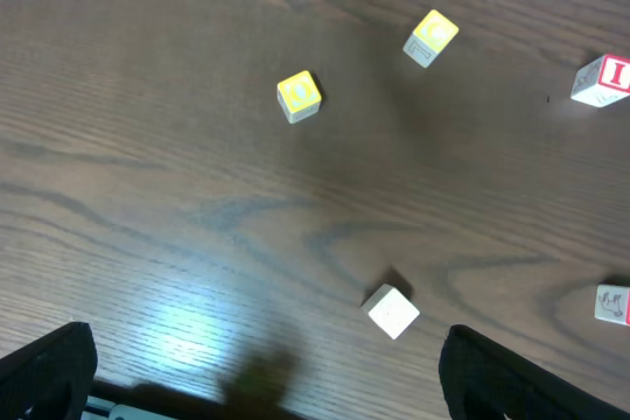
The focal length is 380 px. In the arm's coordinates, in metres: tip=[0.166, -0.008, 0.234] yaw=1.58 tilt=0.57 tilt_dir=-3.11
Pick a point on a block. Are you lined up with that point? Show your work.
Block: pixel (604, 81)
Where the gripper would land: (267, 279)
Gap right in the image ≈ 0.284 m
Gap up in the image ≈ 0.169 m
Image right, in the arm's axes = (cos(yaw), sin(yaw)) = (cos(1.58), sin(1.58)) = (-0.009, 1.000)
Image up, in the arm's axes = (-sin(yaw), cos(yaw)) = (-1.000, -0.009)
Move = gap right × image right + gap up × image up = 0.284 × (-0.009, 1.000) + 0.169 × (-1.000, -0.009) = (-0.172, 0.282) m
New position = tip + move = (0.166, -0.008) + (-0.172, 0.282) = (-0.006, 0.274) m
Distance to move = √((-0.172)² + 0.282²) = 0.330 m
Lined up (within 0.02 m)? 0.330 ≥ 0.02, so no
